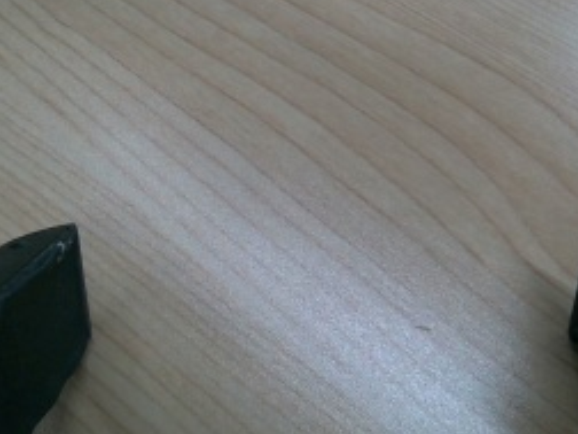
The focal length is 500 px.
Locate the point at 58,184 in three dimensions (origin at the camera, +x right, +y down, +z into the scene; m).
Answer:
(-0.052, -0.007, 0.111)

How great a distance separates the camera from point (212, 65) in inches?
4.96

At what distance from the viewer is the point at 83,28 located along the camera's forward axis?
5.18 inches

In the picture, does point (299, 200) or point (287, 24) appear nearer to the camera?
point (299, 200)

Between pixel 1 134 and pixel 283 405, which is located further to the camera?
pixel 1 134

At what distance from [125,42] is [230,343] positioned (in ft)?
0.28

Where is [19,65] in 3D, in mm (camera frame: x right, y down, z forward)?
(-69, -39, 126)

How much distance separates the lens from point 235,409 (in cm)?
9.0

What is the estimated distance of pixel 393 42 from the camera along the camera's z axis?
13.0cm

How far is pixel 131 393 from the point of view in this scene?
91 millimetres

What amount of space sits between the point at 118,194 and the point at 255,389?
5.2 centimetres

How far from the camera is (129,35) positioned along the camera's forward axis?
5.13 inches

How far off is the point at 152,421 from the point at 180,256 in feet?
0.10

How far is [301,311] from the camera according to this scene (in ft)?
0.32

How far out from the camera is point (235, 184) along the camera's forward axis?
0.11 m

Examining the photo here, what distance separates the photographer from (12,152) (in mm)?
114

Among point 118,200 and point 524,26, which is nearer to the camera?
point 118,200

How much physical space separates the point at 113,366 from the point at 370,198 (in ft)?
0.20

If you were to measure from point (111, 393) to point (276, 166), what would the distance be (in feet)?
0.19

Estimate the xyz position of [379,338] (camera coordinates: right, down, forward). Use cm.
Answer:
(1.7, 2.3, 9.6)
